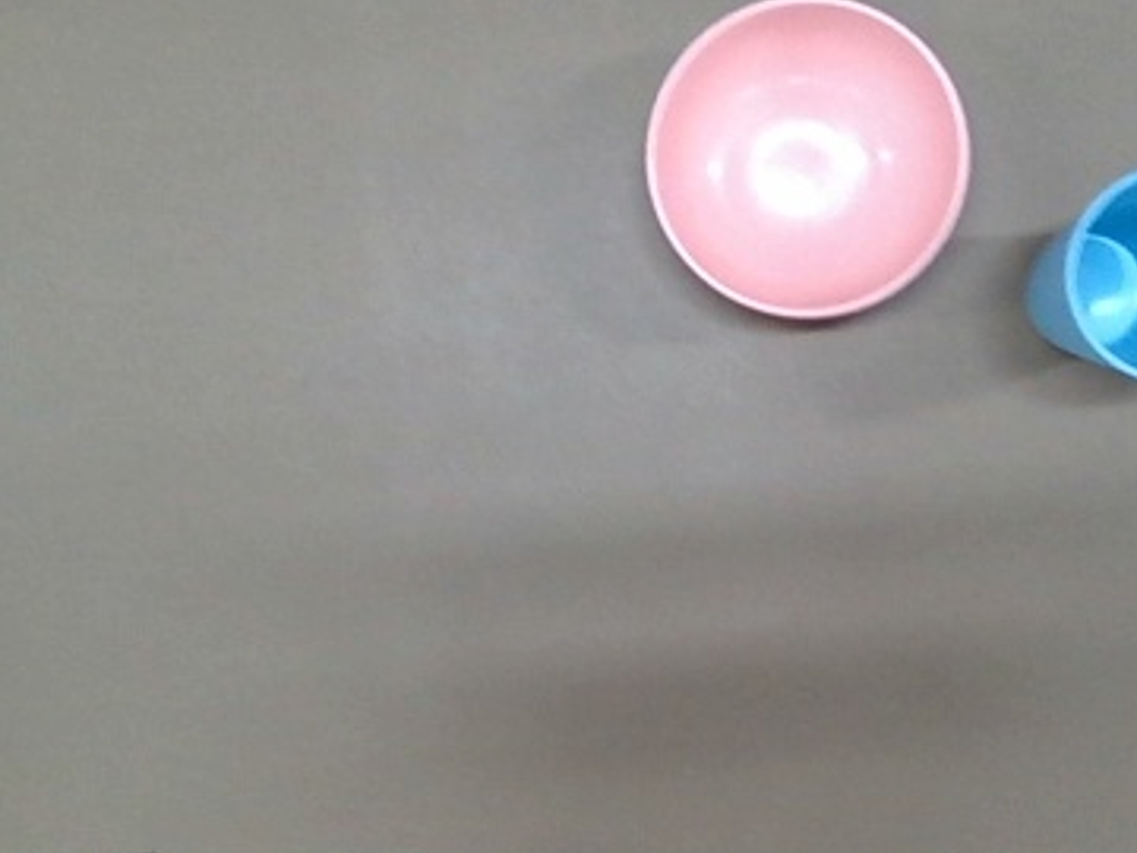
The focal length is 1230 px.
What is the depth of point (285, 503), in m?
0.590
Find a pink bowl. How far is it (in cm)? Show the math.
Pixel: (806, 127)
Edges: (694, 41), (921, 269)
Apparent size = √((921 − 694)² + (269 − 41)²) = 322 px
True size ≈ 13.7 cm
Distance from the camera = focal length × true size ÷ apparent size = 1230 × 13.7 ÷ 322 = 52.3 cm
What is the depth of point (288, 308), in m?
0.585
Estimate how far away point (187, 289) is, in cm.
58.7
